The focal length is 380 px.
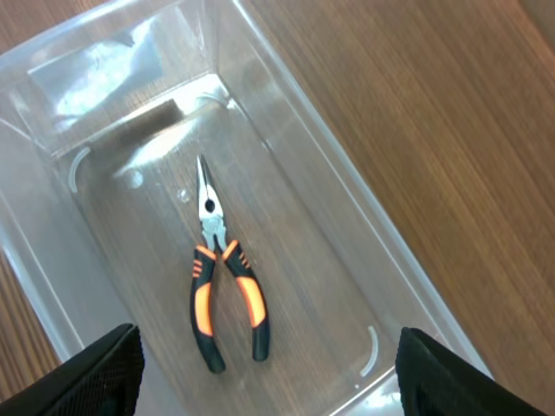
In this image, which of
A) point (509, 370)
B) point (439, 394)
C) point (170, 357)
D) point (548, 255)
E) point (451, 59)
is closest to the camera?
point (439, 394)

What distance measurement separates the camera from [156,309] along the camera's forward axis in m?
0.285

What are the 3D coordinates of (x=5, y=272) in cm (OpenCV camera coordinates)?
(-20.6, 4.9, 27.7)

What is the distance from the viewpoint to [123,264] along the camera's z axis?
0.288 metres

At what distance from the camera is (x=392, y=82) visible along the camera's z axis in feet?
1.122

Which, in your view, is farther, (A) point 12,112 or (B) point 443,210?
(B) point 443,210

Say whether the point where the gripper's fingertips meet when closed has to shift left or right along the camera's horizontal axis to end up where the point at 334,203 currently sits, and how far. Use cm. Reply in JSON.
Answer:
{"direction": "right", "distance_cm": 4.8}

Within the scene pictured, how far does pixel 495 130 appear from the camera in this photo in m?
0.345

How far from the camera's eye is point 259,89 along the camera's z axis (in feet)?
0.840

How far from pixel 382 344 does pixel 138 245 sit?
208 millimetres

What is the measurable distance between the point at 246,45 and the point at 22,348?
267mm

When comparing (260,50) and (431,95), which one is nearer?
(260,50)

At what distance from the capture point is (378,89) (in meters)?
0.339

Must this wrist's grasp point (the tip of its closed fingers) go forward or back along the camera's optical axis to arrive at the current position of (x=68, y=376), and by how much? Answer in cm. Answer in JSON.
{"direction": "back", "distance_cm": 3.0}

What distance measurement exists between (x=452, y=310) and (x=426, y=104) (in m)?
0.181

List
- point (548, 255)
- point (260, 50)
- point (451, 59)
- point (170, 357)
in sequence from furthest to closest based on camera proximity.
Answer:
point (451, 59), point (548, 255), point (170, 357), point (260, 50)

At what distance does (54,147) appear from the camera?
29.4 cm

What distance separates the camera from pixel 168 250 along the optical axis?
11.55 inches

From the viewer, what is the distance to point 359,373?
294 mm

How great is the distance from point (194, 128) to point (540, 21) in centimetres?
34.8

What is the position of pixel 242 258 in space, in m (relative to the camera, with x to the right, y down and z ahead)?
(-0.028, 0.039, 0.292)

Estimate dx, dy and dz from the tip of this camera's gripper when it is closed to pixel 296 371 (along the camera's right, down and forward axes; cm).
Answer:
(1.7, 9.1, 19.4)

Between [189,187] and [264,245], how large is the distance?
7.7 centimetres

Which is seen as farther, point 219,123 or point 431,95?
point 431,95

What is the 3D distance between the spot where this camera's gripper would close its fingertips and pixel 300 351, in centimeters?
21.2

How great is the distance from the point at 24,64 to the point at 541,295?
41.9cm

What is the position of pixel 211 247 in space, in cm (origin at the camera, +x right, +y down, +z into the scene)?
(-5.3, 3.1, 29.5)
